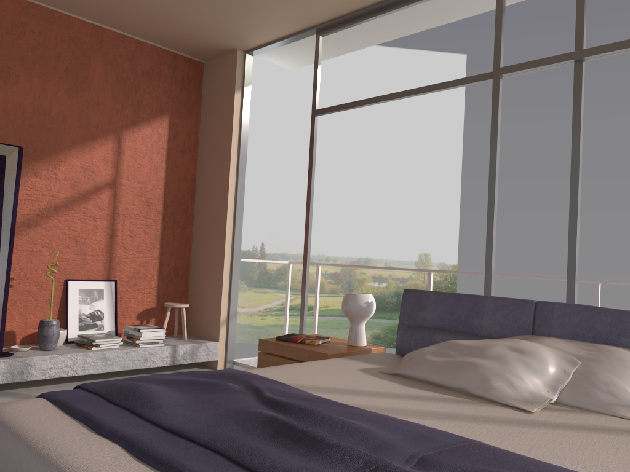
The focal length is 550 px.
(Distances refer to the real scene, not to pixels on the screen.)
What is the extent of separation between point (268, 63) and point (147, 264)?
18721mm

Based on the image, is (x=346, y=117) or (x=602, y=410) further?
(x=346, y=117)

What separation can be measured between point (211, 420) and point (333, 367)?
1.17 metres

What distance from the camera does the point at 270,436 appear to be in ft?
4.96

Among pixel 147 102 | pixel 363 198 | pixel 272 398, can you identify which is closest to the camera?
pixel 272 398

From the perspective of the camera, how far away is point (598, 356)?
2.35 m

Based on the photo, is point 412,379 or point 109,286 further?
point 109,286

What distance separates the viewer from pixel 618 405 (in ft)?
6.95

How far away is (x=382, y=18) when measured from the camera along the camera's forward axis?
4.56 m

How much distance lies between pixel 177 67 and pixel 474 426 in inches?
190

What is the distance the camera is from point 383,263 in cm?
2271

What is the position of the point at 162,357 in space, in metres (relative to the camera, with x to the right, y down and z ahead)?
(-1.35, 1.08, 4.83)

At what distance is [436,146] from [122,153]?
1956 centimetres

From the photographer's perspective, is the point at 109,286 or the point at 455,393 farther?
the point at 109,286

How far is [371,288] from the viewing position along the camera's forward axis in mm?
22620

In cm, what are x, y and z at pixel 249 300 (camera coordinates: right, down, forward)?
(-265, 260, 2206)

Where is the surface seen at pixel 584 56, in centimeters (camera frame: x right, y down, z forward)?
(157, -104, 318)

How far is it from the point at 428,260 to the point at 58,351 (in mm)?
19826

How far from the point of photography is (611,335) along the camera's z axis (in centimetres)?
257

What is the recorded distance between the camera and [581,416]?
2062mm

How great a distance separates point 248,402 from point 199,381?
0.36 metres

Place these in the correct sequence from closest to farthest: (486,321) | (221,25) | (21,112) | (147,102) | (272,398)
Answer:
1. (272,398)
2. (486,321)
3. (21,112)
4. (221,25)
5. (147,102)

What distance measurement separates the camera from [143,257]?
532 cm
